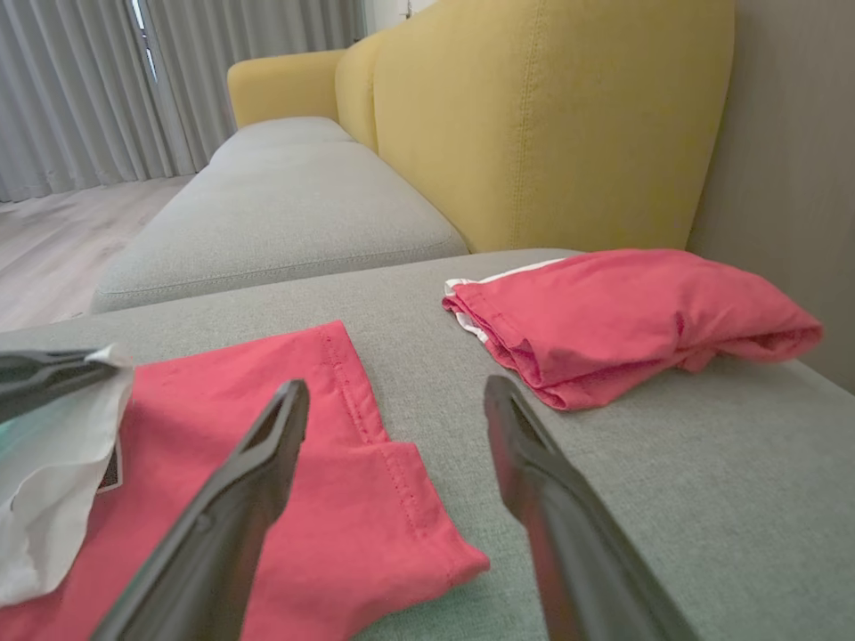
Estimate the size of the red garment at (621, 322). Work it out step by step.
True size ≈ 18.1 cm
Opposite edges: (491, 353), (775, 287)
Size in pixels = √((775 - 491)² + (353 - 287)²) = 292 px
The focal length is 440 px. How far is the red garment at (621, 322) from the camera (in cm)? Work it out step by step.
Distance from the camera = focal length · true size / size in pixels = 440 · 18.1 / 292 = 27.3 cm
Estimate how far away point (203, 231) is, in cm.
66.0
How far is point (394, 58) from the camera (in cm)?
107.4
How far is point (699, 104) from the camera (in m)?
0.529
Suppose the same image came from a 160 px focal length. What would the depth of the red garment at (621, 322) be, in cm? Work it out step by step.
Distance from the camera = focal length · true size / size in pixels = 160 · 18.1 / 292 = 9.9 cm
